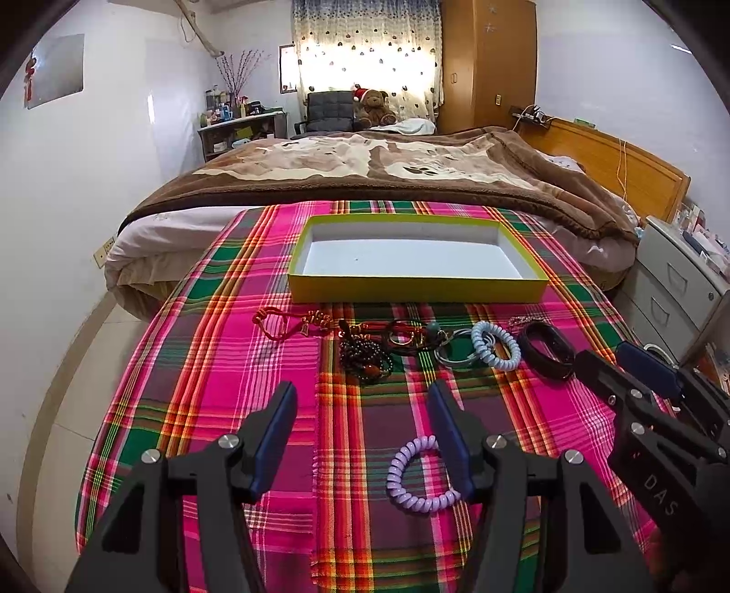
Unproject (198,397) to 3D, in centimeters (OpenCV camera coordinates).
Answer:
(-13.1, 6.7, 19.2)

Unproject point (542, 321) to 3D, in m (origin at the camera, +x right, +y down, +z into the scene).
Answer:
(0.181, 0.008, 0.238)

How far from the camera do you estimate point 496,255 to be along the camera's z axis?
1.148 feet

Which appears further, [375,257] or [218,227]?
[218,227]

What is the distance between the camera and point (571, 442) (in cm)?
15.5

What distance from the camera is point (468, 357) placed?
0.213 m

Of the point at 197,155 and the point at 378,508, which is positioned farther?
the point at 197,155

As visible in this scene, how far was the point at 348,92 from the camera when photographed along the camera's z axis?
1925mm

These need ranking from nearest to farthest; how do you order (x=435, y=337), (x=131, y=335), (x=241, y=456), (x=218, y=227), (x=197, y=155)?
(x=241, y=456) → (x=435, y=337) → (x=218, y=227) → (x=131, y=335) → (x=197, y=155)

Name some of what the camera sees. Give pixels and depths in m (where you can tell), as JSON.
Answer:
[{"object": "plaid cloth", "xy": [219, 365], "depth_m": 0.217}, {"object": "pale blue coil bracelet", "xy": [495, 350]}, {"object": "black bangle", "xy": [546, 349]}, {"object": "lilac coil bracelet", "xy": [418, 479]}, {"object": "yellow tray", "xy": [420, 288], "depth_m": 0.262}]

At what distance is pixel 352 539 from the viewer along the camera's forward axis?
0.123 meters

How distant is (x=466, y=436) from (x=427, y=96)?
9.436ft

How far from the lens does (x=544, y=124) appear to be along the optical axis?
49.60 inches

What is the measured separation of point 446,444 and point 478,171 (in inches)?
49.30

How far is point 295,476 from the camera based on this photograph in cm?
15.3

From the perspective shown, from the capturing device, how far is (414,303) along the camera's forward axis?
0.908ft

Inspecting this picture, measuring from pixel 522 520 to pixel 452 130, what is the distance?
2.602m

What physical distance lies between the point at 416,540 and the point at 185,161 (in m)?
2.476
